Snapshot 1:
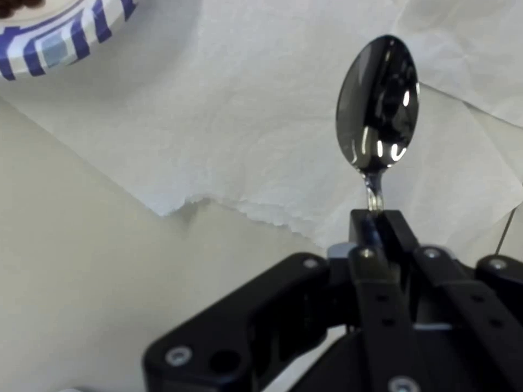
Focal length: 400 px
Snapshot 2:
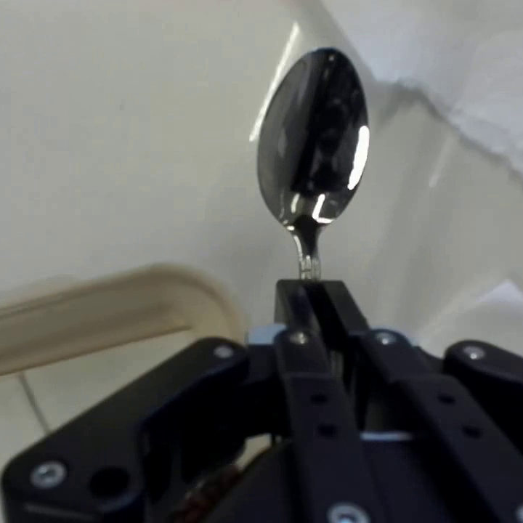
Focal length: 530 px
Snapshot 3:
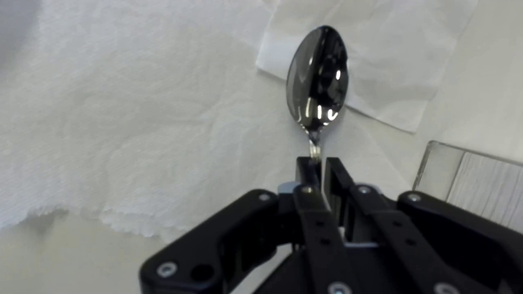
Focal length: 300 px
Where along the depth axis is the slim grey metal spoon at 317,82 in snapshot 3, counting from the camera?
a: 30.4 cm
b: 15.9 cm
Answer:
b
